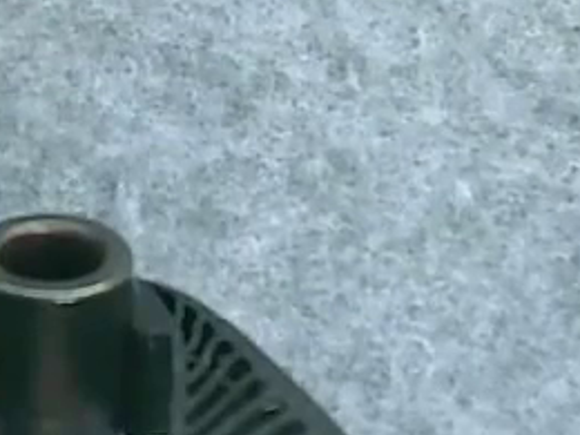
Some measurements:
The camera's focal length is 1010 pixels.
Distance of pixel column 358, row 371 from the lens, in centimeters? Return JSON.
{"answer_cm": 14.1}
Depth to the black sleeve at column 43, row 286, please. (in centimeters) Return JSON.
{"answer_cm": 10.2}
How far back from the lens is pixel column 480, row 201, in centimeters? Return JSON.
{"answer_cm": 14.8}
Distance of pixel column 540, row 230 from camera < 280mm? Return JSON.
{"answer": true}
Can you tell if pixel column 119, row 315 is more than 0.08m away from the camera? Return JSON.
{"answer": true}
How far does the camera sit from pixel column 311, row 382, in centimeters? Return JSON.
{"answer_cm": 14.0}
